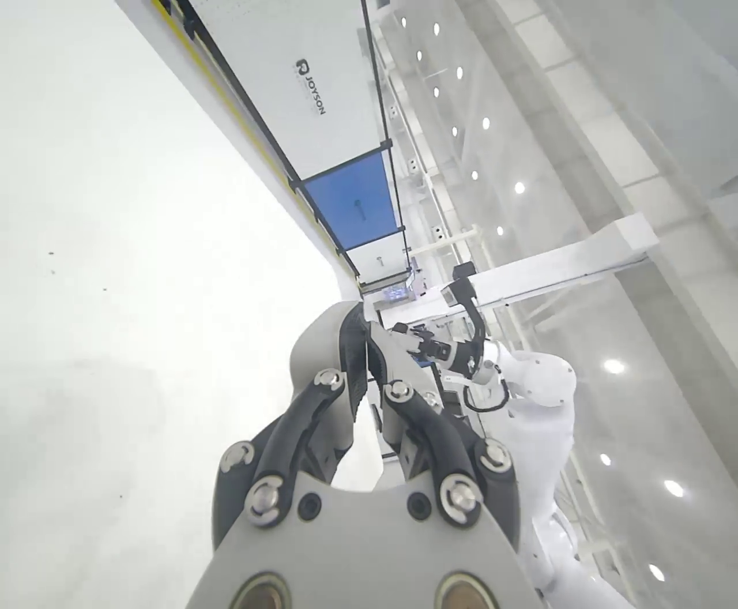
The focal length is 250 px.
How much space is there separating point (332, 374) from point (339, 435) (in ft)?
0.072

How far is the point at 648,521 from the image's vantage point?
2956 millimetres

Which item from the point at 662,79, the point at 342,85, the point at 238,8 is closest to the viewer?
the point at 238,8

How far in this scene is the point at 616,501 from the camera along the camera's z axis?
3331mm

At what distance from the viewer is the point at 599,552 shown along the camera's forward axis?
11.634 feet

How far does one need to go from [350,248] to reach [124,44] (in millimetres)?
2620

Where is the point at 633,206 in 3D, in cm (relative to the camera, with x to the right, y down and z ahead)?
(244.3, -90.5, 228.3)

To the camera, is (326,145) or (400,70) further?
(400,70)

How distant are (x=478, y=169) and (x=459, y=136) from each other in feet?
2.495

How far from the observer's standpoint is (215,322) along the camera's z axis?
249mm

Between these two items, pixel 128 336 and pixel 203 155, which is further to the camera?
pixel 203 155

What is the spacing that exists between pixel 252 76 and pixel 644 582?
6469 millimetres

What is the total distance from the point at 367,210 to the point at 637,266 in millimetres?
2659

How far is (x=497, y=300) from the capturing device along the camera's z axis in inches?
107.75

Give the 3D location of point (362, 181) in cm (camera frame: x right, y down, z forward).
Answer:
(2.3, -98.5, 200.7)

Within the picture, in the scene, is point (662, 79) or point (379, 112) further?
point (662, 79)

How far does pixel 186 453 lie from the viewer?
186mm

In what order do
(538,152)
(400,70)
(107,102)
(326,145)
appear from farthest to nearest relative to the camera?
(400,70) > (538,152) > (326,145) > (107,102)

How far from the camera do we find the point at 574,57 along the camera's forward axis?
274.3cm

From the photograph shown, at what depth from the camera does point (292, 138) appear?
1.657 metres

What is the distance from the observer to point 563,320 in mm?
3550

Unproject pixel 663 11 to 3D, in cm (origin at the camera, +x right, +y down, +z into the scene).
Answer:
(243.4, -237.7, 205.5)

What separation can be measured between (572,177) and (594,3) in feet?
5.075
